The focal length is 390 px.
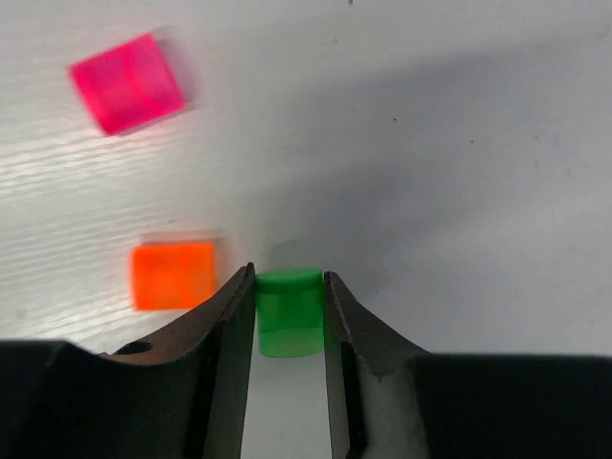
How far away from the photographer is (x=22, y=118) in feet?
0.46

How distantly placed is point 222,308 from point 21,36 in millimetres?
121

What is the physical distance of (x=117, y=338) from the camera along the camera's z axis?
0.534ft

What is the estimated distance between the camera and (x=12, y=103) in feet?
0.45

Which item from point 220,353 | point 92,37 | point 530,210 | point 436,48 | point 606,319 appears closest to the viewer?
point 220,353

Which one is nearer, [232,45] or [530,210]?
[232,45]

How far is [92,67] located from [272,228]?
0.09 metres

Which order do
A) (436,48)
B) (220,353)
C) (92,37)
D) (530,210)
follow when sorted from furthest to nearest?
(530,210) → (436,48) → (92,37) → (220,353)

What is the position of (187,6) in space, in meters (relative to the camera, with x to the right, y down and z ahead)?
(-0.043, -0.081, 0.141)

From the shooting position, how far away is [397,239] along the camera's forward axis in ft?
0.58

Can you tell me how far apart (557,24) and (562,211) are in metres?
0.08

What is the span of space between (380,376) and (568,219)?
0.19 m

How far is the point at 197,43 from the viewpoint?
0.14 meters

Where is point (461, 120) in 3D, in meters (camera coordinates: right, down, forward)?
(0.068, -0.047, 0.169)

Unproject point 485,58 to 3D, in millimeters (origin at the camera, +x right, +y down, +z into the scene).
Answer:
(77, -73, 165)

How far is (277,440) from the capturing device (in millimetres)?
188

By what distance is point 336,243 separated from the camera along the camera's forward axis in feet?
0.56

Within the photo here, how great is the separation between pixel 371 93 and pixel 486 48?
0.178ft

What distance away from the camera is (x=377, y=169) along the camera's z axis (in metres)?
0.17

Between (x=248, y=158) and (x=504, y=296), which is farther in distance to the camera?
(x=504, y=296)

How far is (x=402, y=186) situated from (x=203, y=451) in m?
0.13

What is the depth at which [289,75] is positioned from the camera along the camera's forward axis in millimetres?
153
